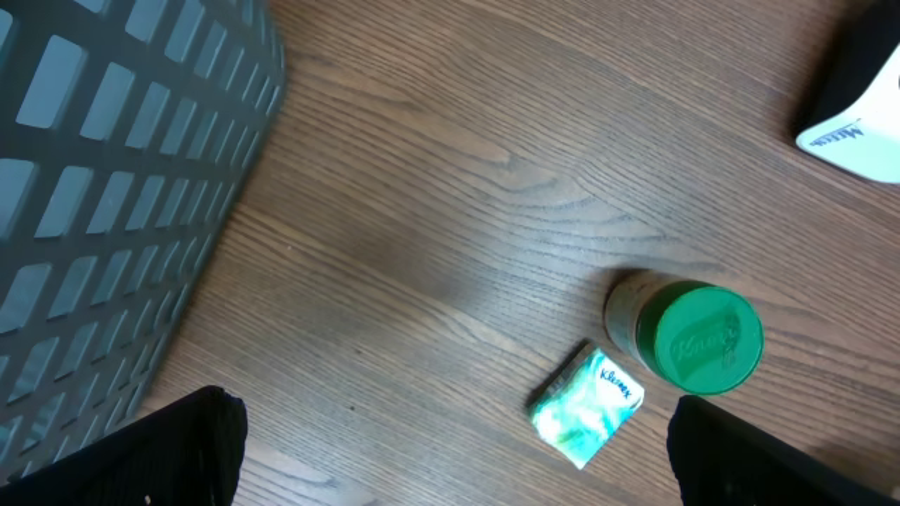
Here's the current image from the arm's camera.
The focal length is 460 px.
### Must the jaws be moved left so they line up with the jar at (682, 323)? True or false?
False.

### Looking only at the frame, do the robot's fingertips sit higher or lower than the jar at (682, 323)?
Lower.

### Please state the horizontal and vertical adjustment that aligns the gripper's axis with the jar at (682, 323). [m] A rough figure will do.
Right: 0.13 metres, down: 0.08 metres.

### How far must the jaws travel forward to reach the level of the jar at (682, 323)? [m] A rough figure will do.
About 0.15 metres.

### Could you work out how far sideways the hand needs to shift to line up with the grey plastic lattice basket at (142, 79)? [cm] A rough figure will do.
Left: 11 centimetres.

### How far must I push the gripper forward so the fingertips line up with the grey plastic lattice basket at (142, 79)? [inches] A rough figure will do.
About 4 inches.

